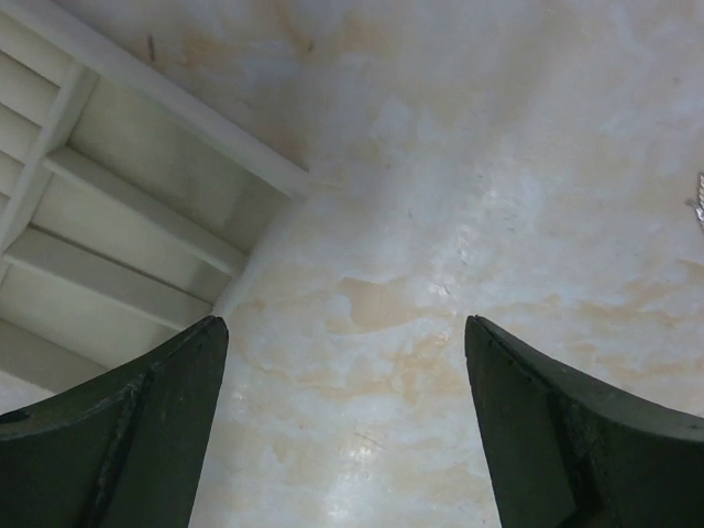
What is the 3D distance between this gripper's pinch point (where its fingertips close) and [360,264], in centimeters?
6.2

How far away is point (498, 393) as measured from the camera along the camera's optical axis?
11.3cm

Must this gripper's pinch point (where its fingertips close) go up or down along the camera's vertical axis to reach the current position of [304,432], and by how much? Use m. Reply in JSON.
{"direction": "down", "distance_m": 0.069}

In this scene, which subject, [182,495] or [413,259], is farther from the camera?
[413,259]

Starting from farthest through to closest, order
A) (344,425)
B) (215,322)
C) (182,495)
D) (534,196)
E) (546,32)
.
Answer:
(344,425)
(534,196)
(546,32)
(215,322)
(182,495)

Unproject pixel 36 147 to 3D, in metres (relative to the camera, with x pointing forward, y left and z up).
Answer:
(0.166, 0.113, 0.042)

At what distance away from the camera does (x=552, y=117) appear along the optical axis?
0.604 ft

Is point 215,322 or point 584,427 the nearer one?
point 584,427

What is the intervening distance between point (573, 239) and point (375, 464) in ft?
0.515

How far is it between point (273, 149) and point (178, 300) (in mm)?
75

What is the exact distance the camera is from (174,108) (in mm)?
165

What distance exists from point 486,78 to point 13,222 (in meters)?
0.186

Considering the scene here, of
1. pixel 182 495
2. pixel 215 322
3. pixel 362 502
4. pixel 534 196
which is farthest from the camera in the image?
pixel 362 502

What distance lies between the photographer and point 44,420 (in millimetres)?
67

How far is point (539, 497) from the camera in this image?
0.091 meters

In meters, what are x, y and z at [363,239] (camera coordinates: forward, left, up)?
(0.202, -0.005, 0.010)

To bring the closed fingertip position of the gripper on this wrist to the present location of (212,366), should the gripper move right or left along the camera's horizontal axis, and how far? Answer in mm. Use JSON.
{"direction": "left", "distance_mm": 36}

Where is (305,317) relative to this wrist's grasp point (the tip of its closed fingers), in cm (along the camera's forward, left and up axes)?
(6.9, 1.9, -0.5)

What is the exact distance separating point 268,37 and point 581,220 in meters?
0.146

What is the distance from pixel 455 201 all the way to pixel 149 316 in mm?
134

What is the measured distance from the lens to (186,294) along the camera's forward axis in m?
0.201

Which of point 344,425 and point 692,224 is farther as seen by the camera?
point 344,425

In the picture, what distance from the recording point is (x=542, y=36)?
171mm

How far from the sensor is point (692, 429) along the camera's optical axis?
0.064 metres

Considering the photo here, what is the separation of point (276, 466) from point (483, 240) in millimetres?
165

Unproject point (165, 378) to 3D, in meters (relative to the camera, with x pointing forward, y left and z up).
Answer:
(0.096, 0.038, -0.024)

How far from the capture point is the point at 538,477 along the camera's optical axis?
9.1 centimetres
